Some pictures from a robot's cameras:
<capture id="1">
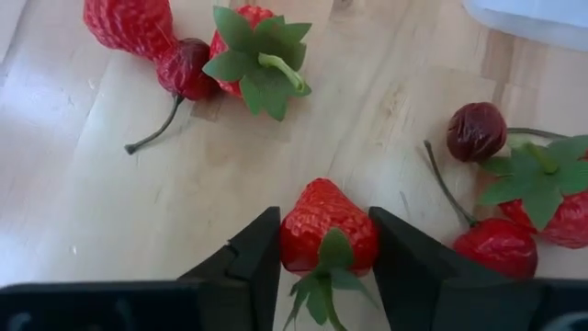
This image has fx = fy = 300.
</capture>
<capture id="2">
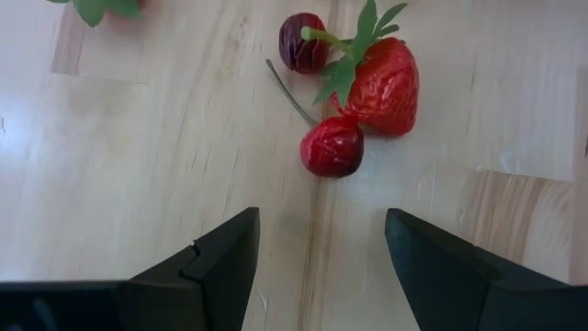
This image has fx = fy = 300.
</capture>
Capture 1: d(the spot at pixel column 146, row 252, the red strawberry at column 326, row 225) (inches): 3
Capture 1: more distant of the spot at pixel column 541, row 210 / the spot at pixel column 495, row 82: spot at pixel column 495, row 82
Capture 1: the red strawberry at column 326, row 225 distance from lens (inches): 3
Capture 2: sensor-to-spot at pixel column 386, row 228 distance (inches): 4
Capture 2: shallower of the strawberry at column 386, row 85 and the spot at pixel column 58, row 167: strawberry at column 386, row 85
